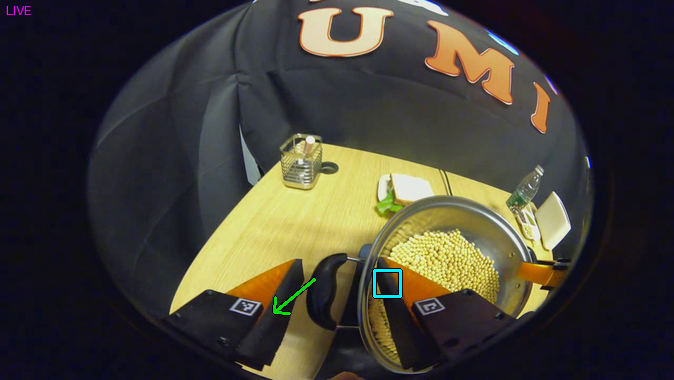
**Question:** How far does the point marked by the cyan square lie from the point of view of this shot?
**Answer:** 0.108 m

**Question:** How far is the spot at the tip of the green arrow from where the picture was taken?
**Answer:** 0.071 m

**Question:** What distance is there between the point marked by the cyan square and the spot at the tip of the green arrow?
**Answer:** 0.084 m

